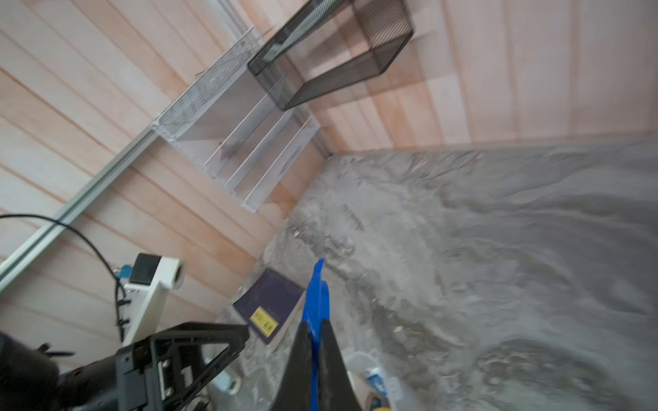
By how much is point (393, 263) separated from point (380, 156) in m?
0.33

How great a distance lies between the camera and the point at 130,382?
7.58 inches

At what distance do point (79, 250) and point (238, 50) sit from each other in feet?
1.95

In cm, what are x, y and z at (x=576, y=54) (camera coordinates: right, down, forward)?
(37.1, -19.6, 32.6)

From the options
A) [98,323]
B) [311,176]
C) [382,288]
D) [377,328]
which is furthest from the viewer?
[311,176]

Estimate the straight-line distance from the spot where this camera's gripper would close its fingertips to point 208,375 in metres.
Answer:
0.18

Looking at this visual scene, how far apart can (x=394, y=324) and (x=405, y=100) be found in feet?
1.49

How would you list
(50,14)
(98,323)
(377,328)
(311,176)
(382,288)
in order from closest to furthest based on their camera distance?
(377,328) → (382,288) → (50,14) → (98,323) → (311,176)

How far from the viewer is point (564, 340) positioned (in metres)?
0.25

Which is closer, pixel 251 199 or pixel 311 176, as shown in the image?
pixel 251 199

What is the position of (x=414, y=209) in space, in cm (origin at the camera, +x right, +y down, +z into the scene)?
(20.5, 1.3, 47.8)

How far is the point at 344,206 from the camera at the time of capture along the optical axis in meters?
0.63

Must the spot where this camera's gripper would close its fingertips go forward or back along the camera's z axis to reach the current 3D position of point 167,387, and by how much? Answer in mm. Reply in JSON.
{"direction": "forward", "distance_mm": 94}

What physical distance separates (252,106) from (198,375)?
61.9 cm

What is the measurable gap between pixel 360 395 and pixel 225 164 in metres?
0.57

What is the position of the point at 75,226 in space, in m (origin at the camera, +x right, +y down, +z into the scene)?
(-0.546, 0.050, 0.521)

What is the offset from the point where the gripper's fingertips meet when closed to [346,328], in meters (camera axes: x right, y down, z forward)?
(0.056, 0.163, 0.323)

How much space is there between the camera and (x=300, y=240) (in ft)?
2.16

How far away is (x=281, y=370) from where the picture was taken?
453mm

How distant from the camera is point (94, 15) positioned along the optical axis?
495 mm

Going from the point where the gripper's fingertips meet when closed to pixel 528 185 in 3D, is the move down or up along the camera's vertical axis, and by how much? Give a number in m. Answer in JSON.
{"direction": "up", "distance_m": 0.076}

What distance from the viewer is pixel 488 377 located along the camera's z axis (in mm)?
270

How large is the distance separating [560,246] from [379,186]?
345 mm

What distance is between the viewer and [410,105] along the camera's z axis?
1.791 ft

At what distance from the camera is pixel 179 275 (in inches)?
9.98

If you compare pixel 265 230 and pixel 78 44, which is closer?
pixel 78 44

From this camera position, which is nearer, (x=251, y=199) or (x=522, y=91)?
(x=522, y=91)
